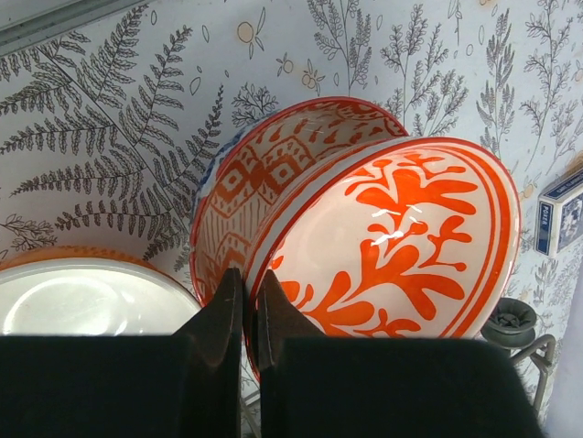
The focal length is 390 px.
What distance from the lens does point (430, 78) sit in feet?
0.805

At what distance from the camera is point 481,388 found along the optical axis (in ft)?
0.107

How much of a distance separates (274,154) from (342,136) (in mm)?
27

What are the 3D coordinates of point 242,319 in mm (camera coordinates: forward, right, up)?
(92, -12, -24)

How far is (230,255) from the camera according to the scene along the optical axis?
0.476ft

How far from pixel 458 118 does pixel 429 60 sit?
0.167 ft

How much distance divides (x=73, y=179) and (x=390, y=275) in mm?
152

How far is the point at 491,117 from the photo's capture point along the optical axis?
0.946 feet

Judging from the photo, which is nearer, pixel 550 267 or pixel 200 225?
pixel 200 225

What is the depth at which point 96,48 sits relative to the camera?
152 millimetres

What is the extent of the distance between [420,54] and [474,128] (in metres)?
0.079

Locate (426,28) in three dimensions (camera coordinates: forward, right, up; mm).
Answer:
(229, 76, 107)

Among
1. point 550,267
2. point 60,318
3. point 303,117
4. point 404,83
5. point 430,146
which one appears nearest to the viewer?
point 430,146

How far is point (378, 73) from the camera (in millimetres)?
225

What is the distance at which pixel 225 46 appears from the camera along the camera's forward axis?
0.177 meters

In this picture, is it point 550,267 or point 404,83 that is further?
point 550,267

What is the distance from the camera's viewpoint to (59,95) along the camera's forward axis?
0.496ft

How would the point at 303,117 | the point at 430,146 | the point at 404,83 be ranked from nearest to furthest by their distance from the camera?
the point at 430,146 → the point at 303,117 → the point at 404,83

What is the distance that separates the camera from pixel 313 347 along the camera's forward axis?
34 mm

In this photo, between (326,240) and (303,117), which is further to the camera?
(326,240)

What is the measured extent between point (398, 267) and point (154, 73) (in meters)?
0.142

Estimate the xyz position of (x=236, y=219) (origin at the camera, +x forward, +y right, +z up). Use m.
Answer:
(0.146, -0.021, 0.000)

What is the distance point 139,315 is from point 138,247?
0.036 meters
